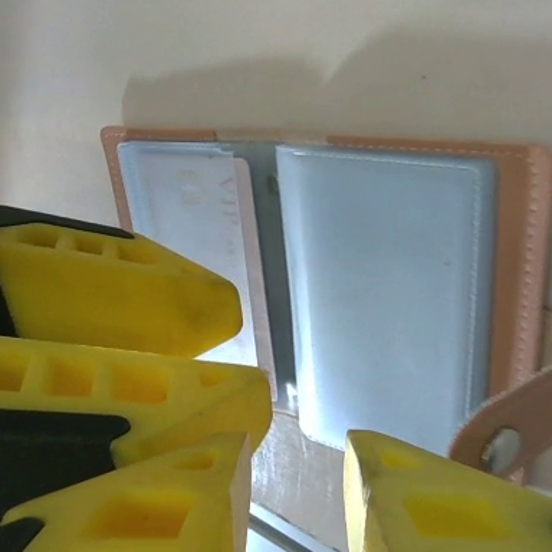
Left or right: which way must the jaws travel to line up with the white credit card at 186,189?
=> Left
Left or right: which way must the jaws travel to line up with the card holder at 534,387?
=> Right
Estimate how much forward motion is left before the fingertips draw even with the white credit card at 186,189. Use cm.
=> Approximately 10.5 cm
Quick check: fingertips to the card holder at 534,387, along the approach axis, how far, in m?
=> Approximately 0.018 m
